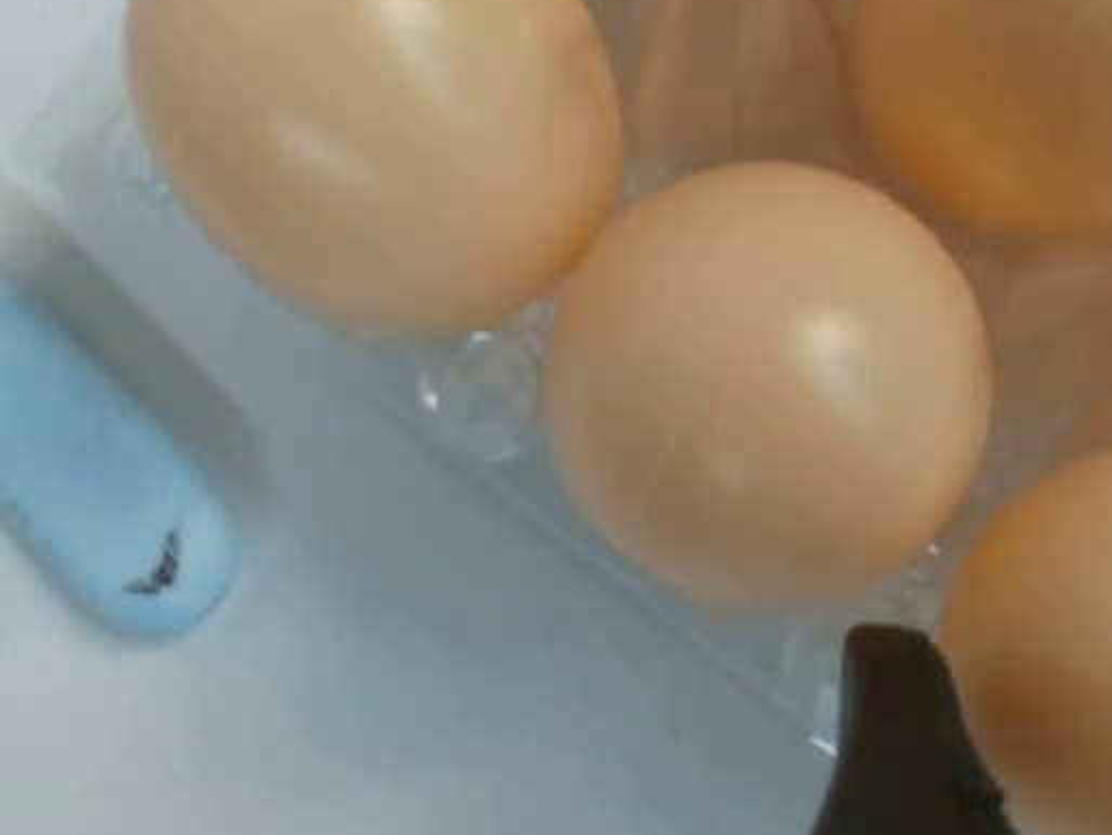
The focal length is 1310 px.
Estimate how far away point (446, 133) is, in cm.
12.4
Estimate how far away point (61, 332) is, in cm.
17.9
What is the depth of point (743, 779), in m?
0.17
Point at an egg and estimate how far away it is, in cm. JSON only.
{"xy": [377, 104], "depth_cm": 12.2}
